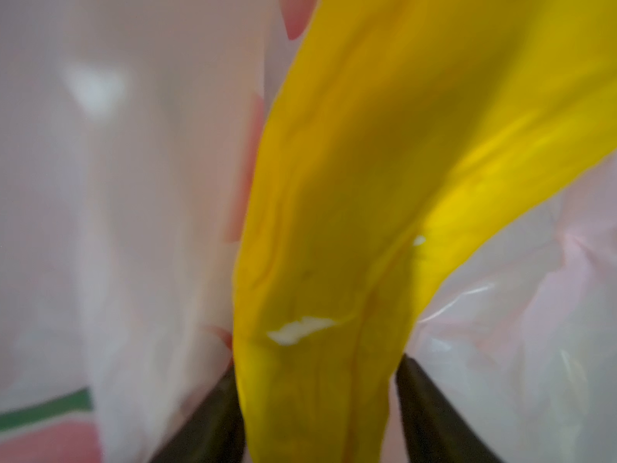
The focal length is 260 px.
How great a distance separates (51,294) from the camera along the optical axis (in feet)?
0.308

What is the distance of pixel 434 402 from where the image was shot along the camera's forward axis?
0.065m

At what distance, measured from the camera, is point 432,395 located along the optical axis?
68 mm

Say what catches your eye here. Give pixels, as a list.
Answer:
- banana (359,201)

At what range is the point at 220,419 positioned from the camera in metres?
0.064

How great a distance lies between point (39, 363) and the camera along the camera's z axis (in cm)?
9.3

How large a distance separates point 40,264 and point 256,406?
0.084 m

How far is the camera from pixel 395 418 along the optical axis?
71 mm

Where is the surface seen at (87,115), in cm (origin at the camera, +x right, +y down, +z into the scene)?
(-7.8, -3.9, 9.6)

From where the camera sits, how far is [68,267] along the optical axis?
95mm

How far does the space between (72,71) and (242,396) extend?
0.115 m

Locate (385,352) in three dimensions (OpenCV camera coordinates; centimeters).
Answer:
(2.6, 3.8, 8.6)

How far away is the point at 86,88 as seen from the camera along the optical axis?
3.78 inches

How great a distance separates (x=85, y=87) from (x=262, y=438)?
12.4 cm
